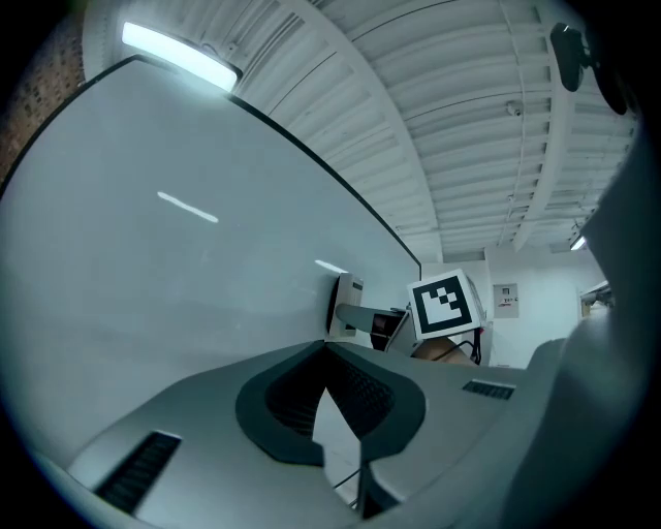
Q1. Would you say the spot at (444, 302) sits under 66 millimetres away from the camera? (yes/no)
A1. no

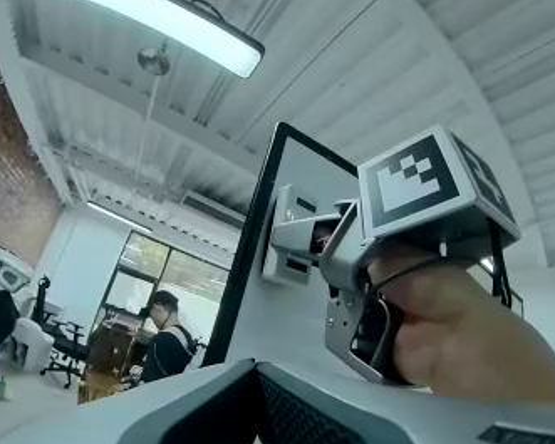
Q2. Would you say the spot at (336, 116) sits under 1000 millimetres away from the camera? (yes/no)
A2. no

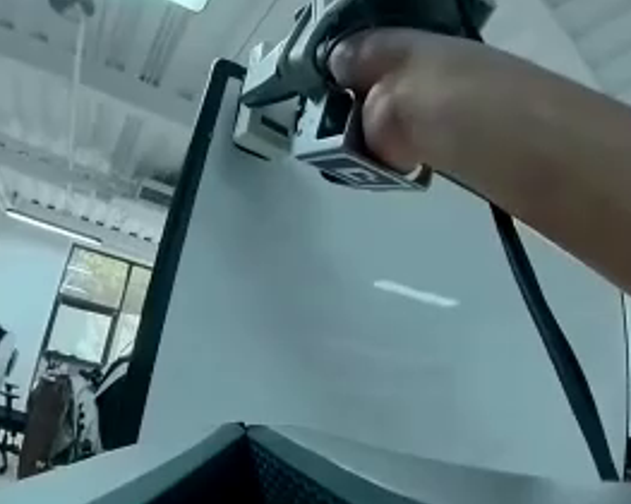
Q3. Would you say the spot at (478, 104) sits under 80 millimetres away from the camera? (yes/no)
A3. no

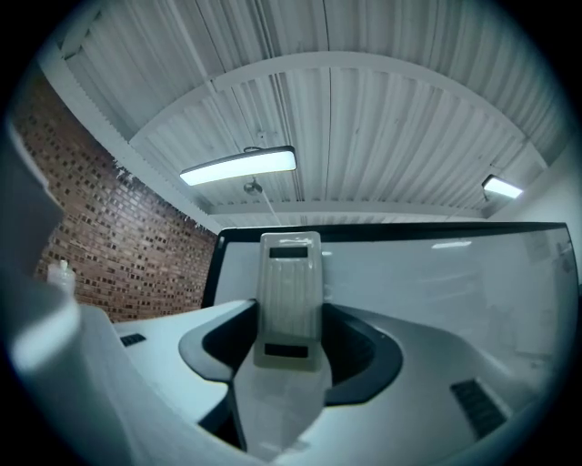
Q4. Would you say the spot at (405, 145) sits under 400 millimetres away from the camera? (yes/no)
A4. no

